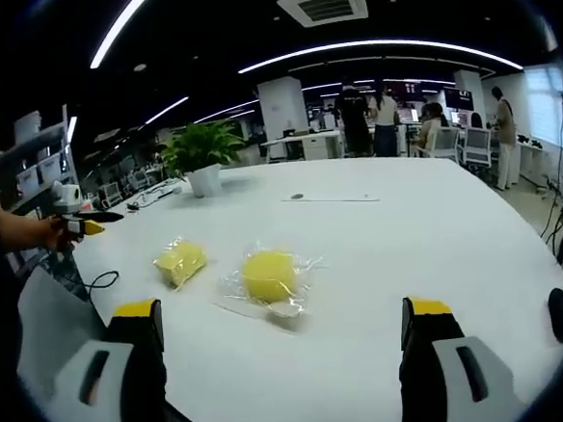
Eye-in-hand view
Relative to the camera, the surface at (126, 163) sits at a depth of 447 centimetres.
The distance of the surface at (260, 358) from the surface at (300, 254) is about 20 centimetres.
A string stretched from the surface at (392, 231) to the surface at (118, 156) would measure 642 centimetres.
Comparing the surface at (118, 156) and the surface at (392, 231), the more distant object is the surface at (118, 156).
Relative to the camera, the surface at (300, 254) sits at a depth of 36 centimetres.
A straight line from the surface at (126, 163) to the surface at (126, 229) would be 555 centimetres long.
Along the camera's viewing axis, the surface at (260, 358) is 18 centimetres out.
